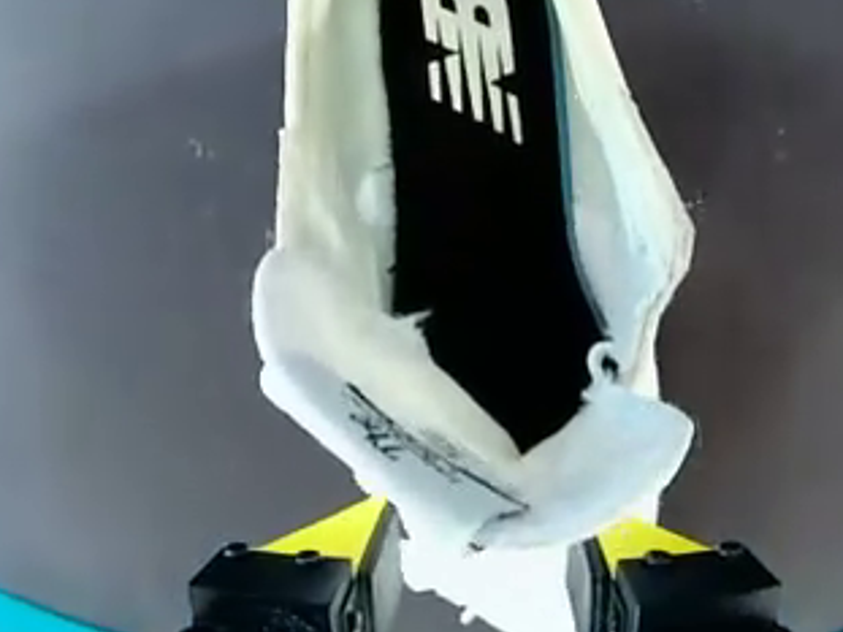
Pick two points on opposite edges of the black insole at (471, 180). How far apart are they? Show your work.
Actual span ≈ 5.6 cm
Edges: (393, 193), (567, 165)
Span in pixels = √((567 - 393)² + (193 - 165)²) = 176 px
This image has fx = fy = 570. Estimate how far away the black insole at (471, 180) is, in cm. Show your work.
Depth = focal length · actual span / span in pixels = 570 · 5.6 / 176 = 18.1 cm
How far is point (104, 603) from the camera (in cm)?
28.0
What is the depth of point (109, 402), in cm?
24.6
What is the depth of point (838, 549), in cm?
23.8
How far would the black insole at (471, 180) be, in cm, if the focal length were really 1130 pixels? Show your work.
Depth = focal length · actual span / span in pixels = 1130 · 5.6 / 176 = 36.0 cm
